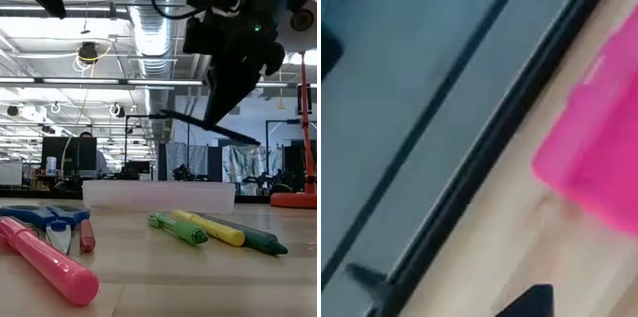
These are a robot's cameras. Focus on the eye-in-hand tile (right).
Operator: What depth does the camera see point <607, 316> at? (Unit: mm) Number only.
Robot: 385
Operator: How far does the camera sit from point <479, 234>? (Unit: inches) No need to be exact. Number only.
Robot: 20
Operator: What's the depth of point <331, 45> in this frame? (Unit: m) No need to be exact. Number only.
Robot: 2.79
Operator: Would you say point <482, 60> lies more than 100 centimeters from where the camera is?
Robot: Yes.
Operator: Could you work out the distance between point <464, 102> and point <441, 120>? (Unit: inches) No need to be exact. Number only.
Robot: 5
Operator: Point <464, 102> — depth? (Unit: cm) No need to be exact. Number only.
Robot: 215
